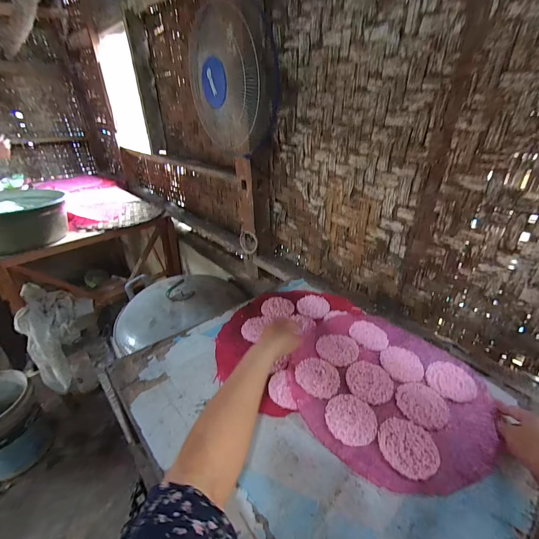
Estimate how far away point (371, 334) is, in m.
0.62
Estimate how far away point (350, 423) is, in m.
0.46
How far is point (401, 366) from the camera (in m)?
0.56
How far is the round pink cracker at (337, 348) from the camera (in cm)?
57.6
